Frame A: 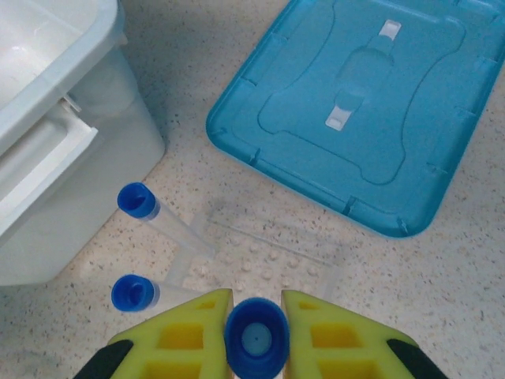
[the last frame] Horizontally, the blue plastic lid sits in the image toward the left.
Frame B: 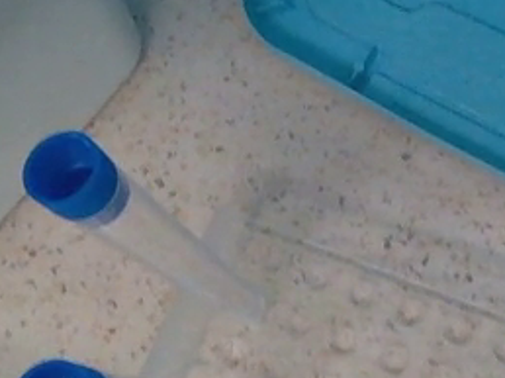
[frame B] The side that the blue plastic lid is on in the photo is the left.
